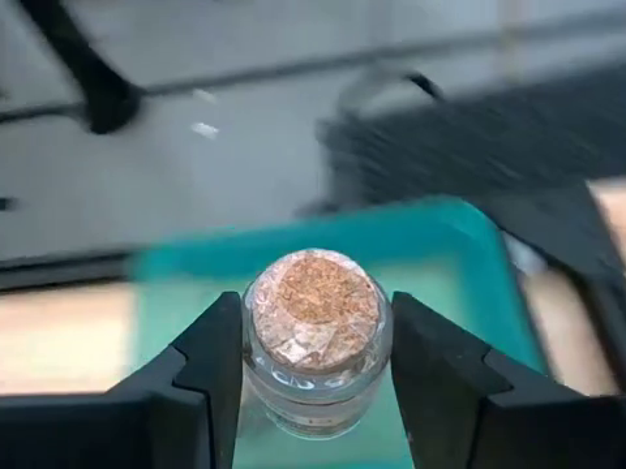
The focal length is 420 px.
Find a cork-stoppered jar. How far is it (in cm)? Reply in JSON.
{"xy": [318, 314], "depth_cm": 9.6}
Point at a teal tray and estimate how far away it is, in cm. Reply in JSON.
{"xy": [425, 245], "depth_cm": 24.5}
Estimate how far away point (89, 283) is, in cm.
30.2
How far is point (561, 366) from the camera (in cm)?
23.1
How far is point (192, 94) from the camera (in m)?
1.590
